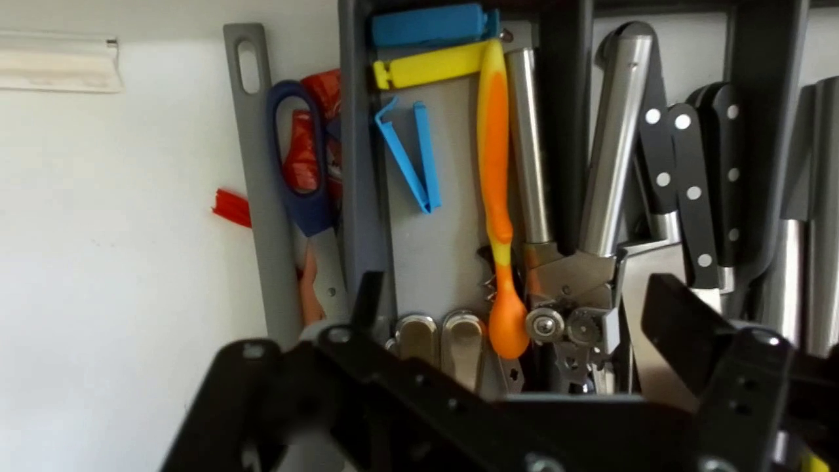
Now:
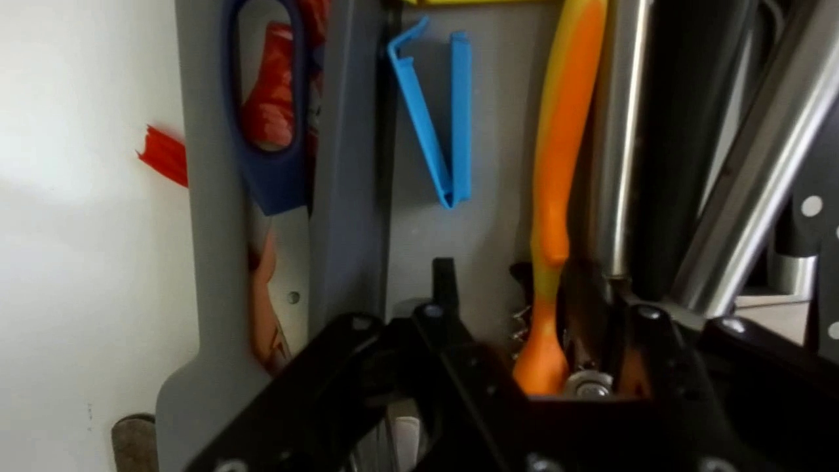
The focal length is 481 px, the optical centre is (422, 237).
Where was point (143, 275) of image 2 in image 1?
[220, 295]
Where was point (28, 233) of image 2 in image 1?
[137, 276]
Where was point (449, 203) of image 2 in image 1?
[428, 210]
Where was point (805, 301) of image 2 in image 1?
[678, 243]
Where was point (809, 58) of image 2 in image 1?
[619, 94]
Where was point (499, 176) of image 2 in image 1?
[459, 188]
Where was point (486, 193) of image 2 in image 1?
[452, 201]
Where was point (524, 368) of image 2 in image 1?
[495, 317]
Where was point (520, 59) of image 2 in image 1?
[460, 112]
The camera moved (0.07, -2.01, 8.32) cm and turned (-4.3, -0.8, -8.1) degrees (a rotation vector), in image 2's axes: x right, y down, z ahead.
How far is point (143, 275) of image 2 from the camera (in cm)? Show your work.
In image 1: (220, 295)
Lens distortion: small
Corrected for the turn = (220, 295) rotated by (4.3, 0.8, 8.1) degrees = (225, 230)
Parallax in x = 225 − 143 = 82 px
Pixels from centre = 225 − 422 = -197 px
Depth = (focal length × move right − pixels from centre × move ahead) / parallax = (481 × 0.07 − (-197) × 8.32) / 82 = (33.67 − (-1639.04)) / 82 = 1672.71 / 82 = 20.4 cm
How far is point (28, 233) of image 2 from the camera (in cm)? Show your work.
In image 1: (137, 276)
Lens distortion: small
Corrected for the turn = (137, 276) rotated by (4.3, 0.8, 8.1) degrees = (146, 200)
Parallax in x = 146 − 28 = 118 px
Pixels from centre = 146 − 422 = -276 px
Depth = (focal length × move right − pixels from centre × move ahead) / parallax = (481 × 0.07 − (-276) × 8.32) / 118 = (33.67 − (-2296.32)) / 118 = 2329.99 / 118 = 19.7 cm
